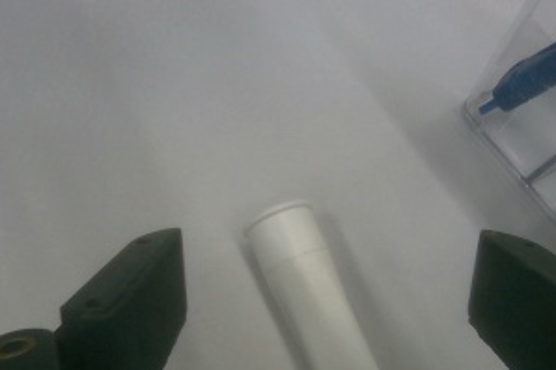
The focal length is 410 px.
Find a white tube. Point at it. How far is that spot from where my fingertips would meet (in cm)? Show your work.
Where the fingertips would meet: pixel (322, 248), depth ≈ 11.2 cm
White tube: pixel (284, 236), depth ≈ 13.3 cm
Forward = object depth - fingertip depth = 13.3 - 11.2 = 2.1 cm
Right of the fingertips ≈ -1.1 cm
Down from the fingertips ≈ -0.3 cm
Total distance = √(forward² + right² + down²) = √(2.1² + (-1.1)² + (-0.3)²) = 2.4 cm
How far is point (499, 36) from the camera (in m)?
0.18
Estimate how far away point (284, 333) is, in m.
0.15
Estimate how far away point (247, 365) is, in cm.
14.4
